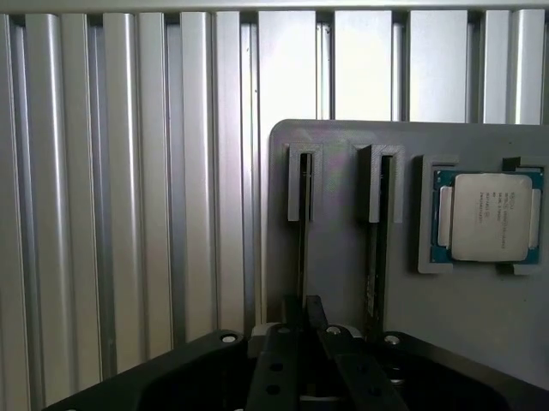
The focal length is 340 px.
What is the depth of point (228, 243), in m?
0.18
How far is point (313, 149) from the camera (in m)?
0.15
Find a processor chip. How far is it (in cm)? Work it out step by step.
Position in the image: (486, 213)
Opposite edges: (433, 216), (538, 218)
Span in pixels = √((538 - 433)² + (218 - 216)²) = 105 px
Actual span ≈ 5.1 cm
Depth = focal length × actual span / span in pixels = 340 × 5.1 / 105 = 16.5 cm
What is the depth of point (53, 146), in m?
0.18
